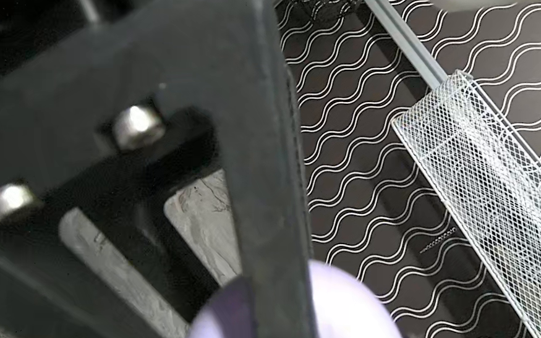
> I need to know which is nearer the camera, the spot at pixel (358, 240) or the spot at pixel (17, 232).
The spot at pixel (17, 232)
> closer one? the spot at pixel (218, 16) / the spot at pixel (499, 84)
The spot at pixel (218, 16)
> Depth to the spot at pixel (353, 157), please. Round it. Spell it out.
Seventy-one centimetres
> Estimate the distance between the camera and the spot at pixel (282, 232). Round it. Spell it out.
Six centimetres
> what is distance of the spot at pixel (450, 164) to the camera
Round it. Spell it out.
Forty-nine centimetres
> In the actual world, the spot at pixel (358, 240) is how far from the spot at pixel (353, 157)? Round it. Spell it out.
Thirteen centimetres
